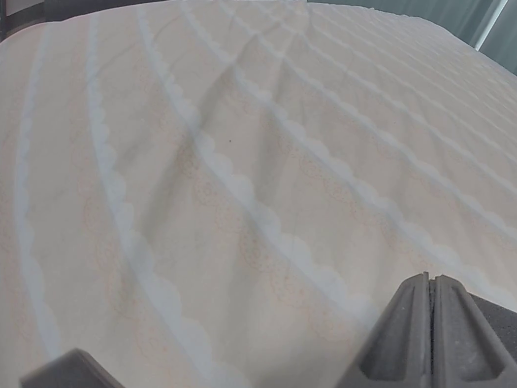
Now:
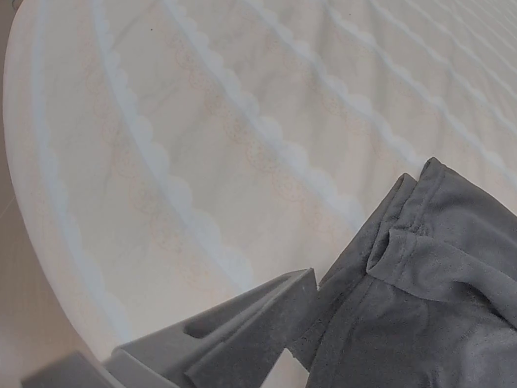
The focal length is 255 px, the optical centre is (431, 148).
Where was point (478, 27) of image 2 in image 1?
[447, 126]
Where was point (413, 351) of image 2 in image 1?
out of view
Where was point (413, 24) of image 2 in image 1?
[338, 142]
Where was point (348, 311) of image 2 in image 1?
out of view
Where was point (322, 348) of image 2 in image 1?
out of view
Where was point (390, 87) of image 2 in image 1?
[262, 291]
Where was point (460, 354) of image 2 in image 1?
out of view
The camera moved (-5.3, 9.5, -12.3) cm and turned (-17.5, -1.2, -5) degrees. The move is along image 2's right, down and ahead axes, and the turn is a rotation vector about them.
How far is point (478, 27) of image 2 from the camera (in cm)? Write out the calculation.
Same point in image 1: (447, 126)
Lens distortion: too large to triangulate
Estimated depth: about 45.8 cm
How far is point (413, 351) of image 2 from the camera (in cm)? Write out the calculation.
Same point in image 1: out of view, so can't triangulate
Estimated depth: about 13.5 cm
